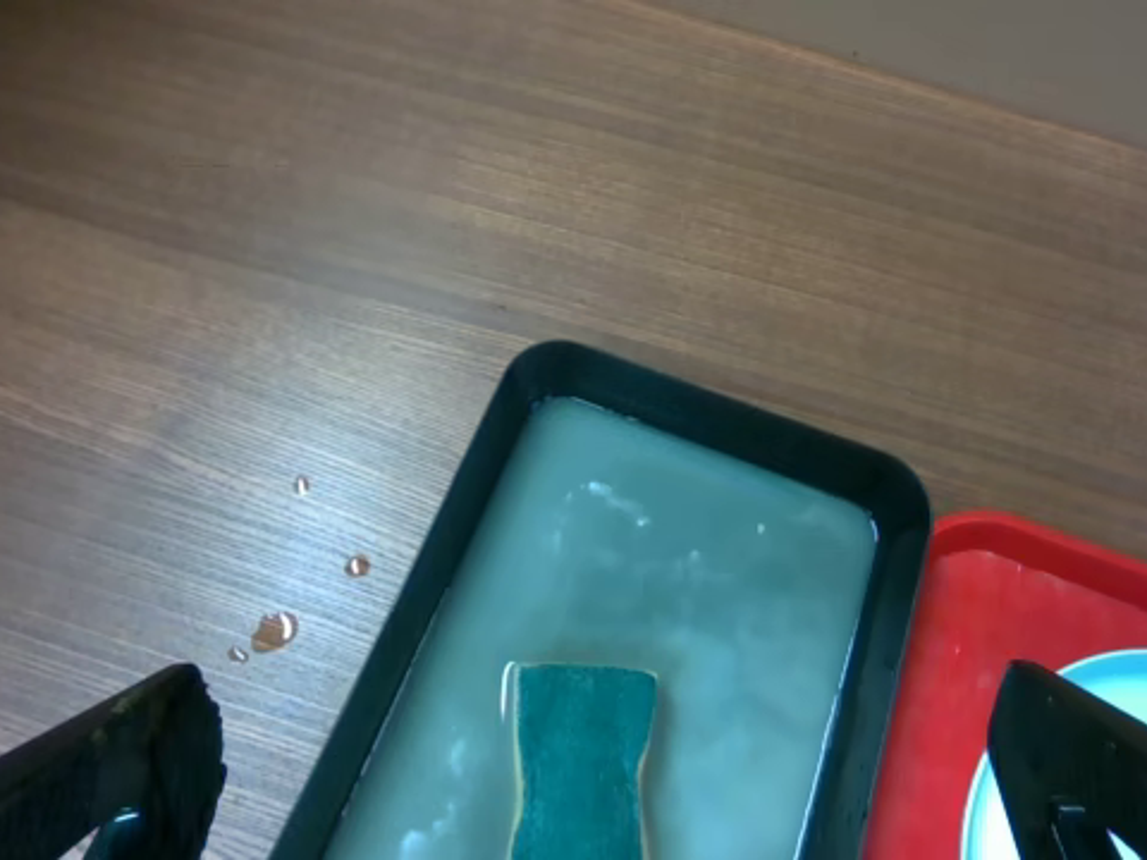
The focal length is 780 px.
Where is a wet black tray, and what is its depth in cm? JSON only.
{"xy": [825, 462], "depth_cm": 34.2}
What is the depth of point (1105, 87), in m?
0.47
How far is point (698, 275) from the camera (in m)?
0.41
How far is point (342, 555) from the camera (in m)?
0.34
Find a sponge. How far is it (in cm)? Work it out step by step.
Location: (586, 705)
Opposite edges: (516, 761), (640, 763)
Size in pixels = sqrt((640 - 516)**2 + (763 - 761)**2) = 124 px
Physical size ~ 4.7 cm
Depth = focal length * physical size / size in pixels = 780 * 4.7 / 124 = 29.6 cm
